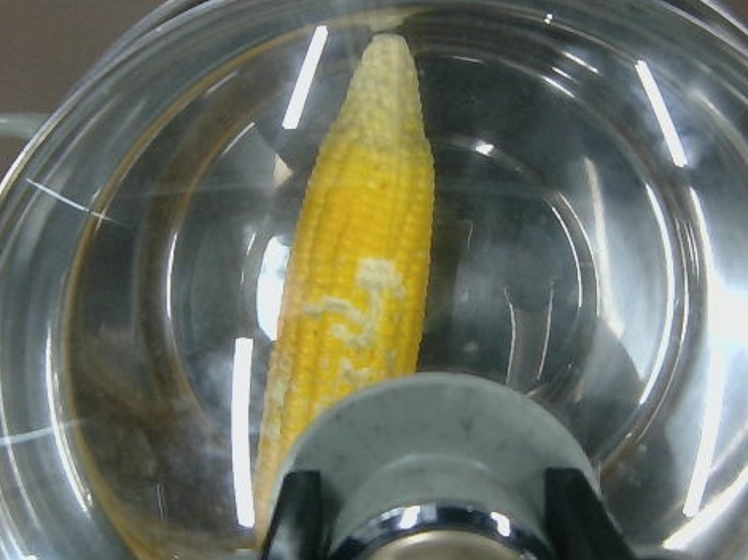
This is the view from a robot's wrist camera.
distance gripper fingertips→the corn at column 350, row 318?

~7.9 cm.

